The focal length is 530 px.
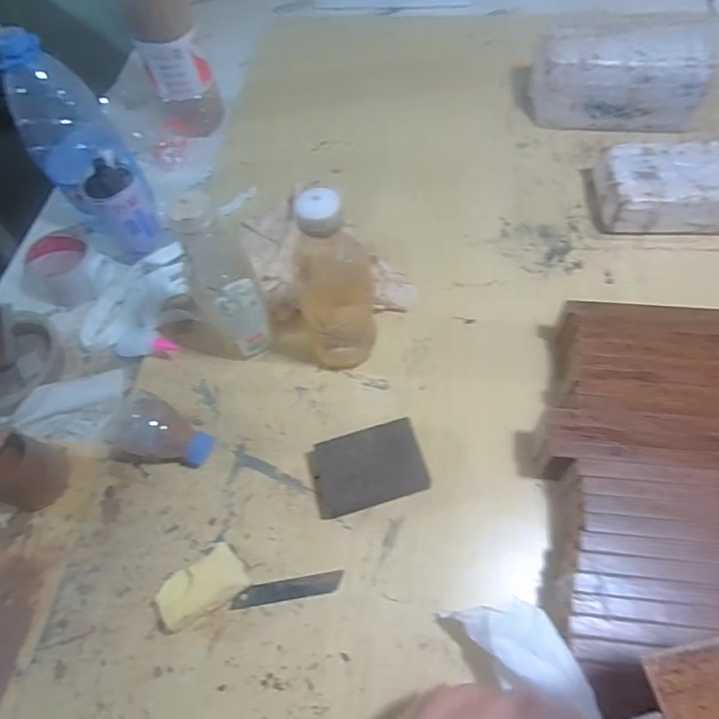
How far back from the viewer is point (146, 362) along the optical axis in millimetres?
611

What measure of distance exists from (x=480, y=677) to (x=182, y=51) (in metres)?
0.813

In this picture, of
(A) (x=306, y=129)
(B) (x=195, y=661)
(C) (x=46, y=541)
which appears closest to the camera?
(B) (x=195, y=661)

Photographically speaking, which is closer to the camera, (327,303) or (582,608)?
(582,608)

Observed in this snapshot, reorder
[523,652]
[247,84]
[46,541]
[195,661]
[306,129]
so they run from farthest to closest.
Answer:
1. [247,84]
2. [306,129]
3. [46,541]
4. [195,661]
5. [523,652]

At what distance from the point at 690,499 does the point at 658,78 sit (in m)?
0.553

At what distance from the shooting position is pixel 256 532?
502 mm

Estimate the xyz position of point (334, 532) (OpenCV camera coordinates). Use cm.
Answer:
(-2.4, 16.4, 49.7)

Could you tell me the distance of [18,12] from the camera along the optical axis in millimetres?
1157

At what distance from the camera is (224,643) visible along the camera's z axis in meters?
0.457

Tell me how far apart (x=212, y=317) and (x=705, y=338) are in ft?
1.580

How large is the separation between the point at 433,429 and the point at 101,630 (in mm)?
355

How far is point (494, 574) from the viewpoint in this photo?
0.466 metres

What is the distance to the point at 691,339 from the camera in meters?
0.499

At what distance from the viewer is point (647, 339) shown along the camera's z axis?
1.654ft

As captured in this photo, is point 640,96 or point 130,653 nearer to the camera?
point 130,653

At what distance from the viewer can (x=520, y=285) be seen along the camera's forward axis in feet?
2.042

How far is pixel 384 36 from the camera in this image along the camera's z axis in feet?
3.294

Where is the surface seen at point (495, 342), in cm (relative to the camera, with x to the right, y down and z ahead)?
(15.3, -1.9, 58.8)

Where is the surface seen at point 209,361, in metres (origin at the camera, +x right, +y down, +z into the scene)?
(-0.168, 0.003, 0.598)

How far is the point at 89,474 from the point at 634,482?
0.533 meters

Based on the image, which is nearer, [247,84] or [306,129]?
[306,129]

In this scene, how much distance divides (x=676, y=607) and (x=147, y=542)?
0.454 m
